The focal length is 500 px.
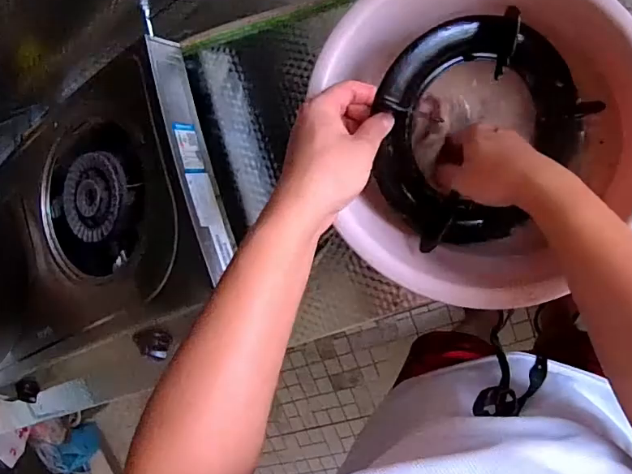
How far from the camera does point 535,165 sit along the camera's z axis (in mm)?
335

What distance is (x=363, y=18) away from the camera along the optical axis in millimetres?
428

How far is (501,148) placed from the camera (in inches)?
14.54

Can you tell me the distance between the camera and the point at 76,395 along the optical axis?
838mm

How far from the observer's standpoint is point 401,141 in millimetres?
436

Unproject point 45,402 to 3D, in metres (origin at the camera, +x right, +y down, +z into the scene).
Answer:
(-0.569, 0.303, 0.872)

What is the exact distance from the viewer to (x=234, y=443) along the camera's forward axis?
32.1cm

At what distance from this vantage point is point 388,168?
45.7cm

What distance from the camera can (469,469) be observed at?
0.254 m

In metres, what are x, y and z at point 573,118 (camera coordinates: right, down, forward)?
(0.245, -0.124, 0.436)

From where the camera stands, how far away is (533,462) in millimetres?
246

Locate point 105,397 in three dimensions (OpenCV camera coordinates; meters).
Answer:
(-0.393, 0.269, 0.814)
